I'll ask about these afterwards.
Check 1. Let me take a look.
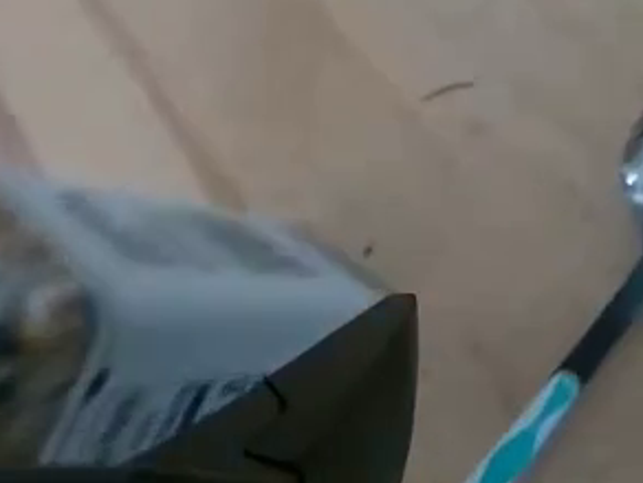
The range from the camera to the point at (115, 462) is 4 in.
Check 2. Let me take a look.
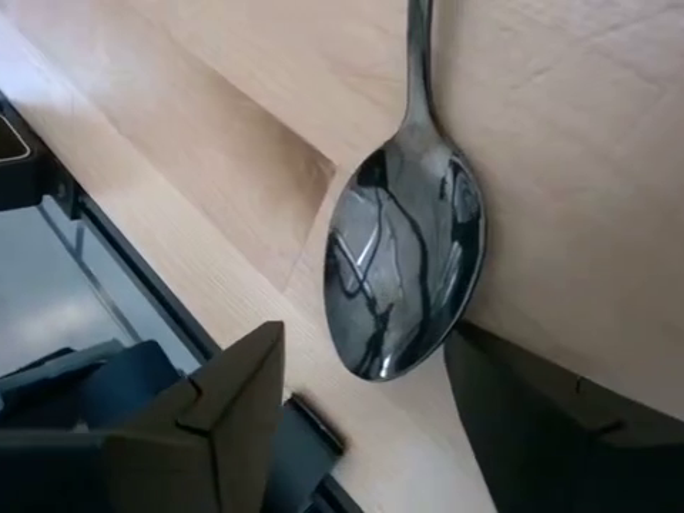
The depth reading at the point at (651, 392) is 3 in.
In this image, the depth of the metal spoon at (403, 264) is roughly 4 in.
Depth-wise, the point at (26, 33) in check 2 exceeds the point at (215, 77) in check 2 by 3 in.
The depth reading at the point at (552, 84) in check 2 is 3 in.
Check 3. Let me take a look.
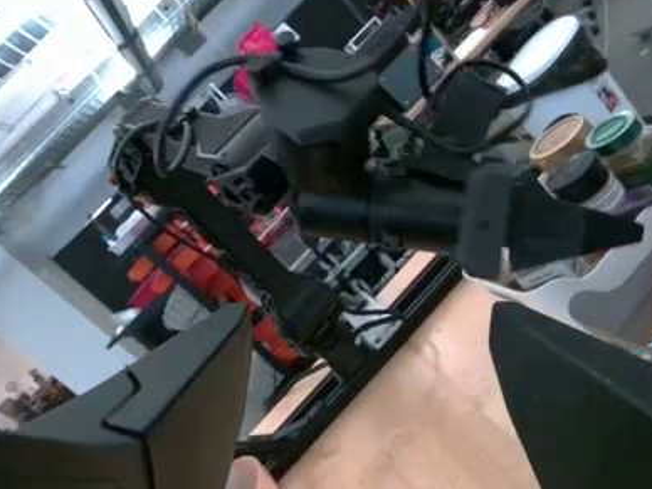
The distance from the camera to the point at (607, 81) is 84 in.
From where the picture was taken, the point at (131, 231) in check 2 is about 8 in away.
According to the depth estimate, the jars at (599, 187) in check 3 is 17 in from the camera.
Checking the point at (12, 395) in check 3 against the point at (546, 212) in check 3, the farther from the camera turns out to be the point at (12, 395) in check 3.
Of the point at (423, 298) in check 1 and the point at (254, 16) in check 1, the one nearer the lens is the point at (423, 298) in check 1.
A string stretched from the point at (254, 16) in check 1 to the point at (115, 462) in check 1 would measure 5 in.
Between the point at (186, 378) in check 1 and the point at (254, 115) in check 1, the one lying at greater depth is the point at (254, 115) in check 1.
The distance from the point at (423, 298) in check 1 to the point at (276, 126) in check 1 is 2 in.
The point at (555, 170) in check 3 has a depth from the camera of 20 in.
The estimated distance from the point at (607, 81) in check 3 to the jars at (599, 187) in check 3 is 79 in.
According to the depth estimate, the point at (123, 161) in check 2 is 7 in from the camera.
